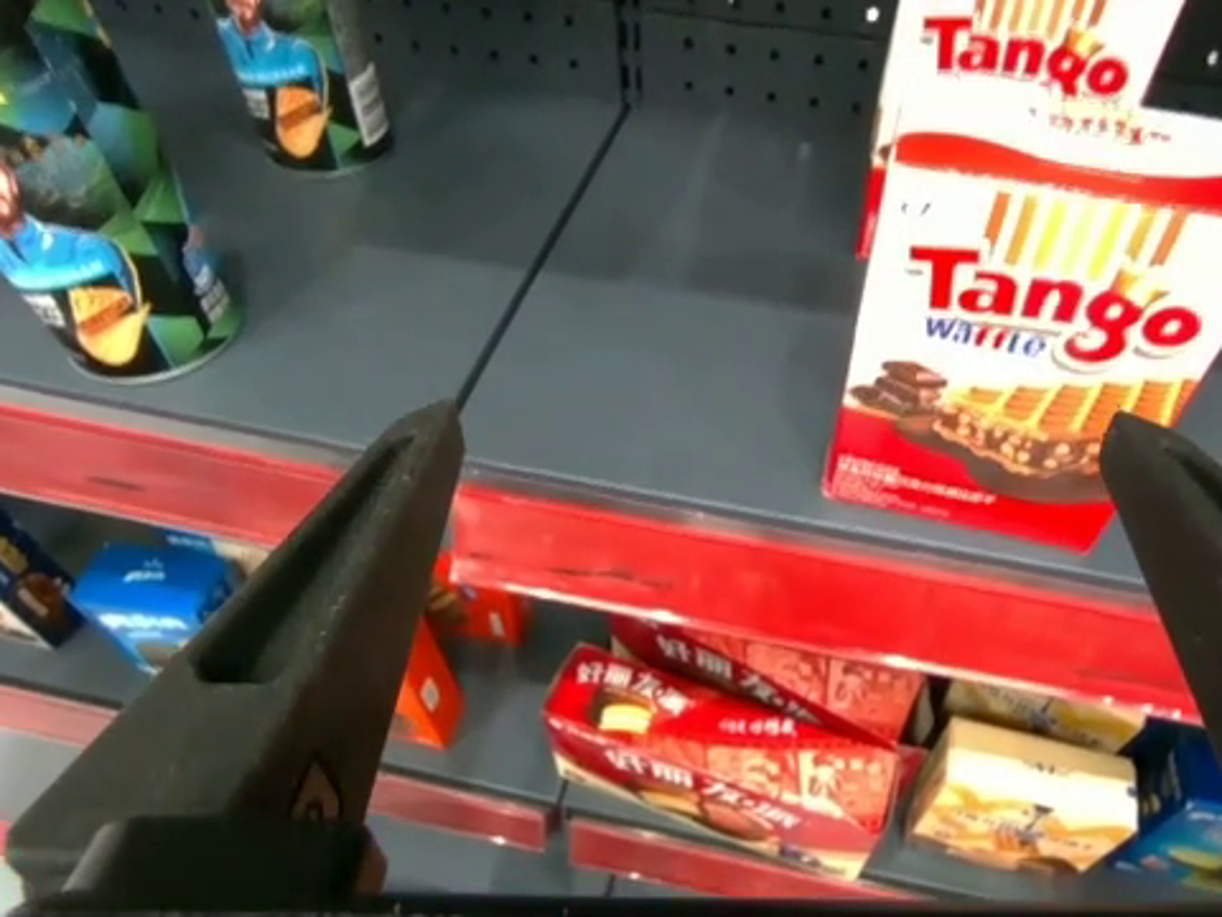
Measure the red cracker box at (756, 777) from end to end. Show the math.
Real span: about 24.7 cm
Edge pixels: (547, 704), (886, 822)
Span in pixels = sqrt((886 - 547)^2 + (822 - 704)^2) = 359 px
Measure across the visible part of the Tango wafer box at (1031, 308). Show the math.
Real span: about 9.8 cm
Edge pixels: (869, 275), (1218, 348)
Span in pixels = sqrt((1218 - 869)^2 + (348 - 275)^2) = 357 px
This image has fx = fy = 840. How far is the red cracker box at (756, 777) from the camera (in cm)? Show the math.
Distance = focal length * real span / span in pixels = 840 * 24.7 / 359 = 57.8 cm
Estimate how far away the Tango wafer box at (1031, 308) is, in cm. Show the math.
Distance = focal length * real span / span in pixels = 840 * 9.8 / 357 = 23.1 cm
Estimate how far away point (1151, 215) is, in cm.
20.5
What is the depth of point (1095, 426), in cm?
26.0
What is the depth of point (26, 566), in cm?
67.0
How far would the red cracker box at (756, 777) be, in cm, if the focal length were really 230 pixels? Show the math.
Distance = focal length * real span / span in pixels = 230 * 24.7 / 359 = 15.8 cm
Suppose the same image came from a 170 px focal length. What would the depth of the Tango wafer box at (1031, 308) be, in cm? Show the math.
Distance = focal length * real span / span in pixels = 170 * 9.8 / 357 = 4.7 cm
